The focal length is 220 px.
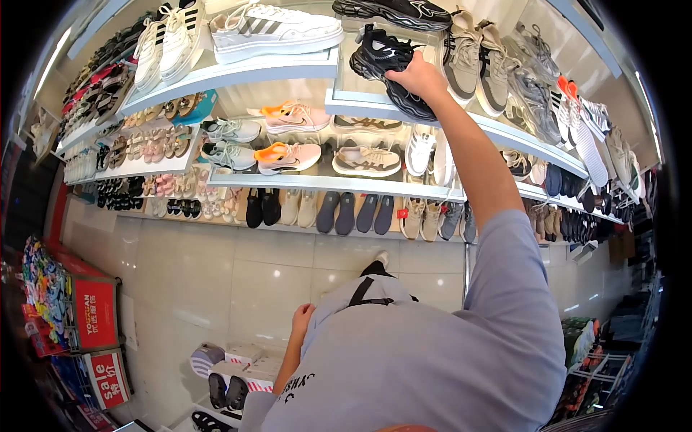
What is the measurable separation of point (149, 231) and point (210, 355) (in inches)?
56.87

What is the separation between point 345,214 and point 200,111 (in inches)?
36.04

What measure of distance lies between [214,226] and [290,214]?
2.332 feet

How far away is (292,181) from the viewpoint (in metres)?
0.956

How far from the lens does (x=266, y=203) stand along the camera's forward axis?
1.239 metres

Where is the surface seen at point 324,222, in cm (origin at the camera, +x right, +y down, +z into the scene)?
(-4.7, 0.9, 119.6)

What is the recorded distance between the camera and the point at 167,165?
2.443 feet

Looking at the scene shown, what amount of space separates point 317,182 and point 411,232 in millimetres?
617

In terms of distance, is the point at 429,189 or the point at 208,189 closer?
the point at 429,189

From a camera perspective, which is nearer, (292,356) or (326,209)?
(292,356)

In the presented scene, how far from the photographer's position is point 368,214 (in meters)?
1.222

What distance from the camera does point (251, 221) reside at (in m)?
1.240

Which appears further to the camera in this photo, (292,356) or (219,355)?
(219,355)

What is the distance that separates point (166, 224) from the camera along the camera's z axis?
159.5 cm

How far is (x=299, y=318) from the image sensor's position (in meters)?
0.587

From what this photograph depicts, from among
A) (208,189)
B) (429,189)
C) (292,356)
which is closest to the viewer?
(292,356)

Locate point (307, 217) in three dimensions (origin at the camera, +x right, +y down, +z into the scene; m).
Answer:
(-0.149, -0.021, 1.235)

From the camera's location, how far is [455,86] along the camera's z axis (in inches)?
15.44

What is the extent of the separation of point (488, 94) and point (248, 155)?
86.6cm

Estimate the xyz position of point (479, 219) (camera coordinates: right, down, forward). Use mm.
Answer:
(203, -2, 260)

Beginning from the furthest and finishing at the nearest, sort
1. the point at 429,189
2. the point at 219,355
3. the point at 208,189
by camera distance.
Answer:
the point at 219,355, the point at 208,189, the point at 429,189

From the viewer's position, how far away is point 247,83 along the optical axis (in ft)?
2.652

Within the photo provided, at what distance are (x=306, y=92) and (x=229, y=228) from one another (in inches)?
44.20
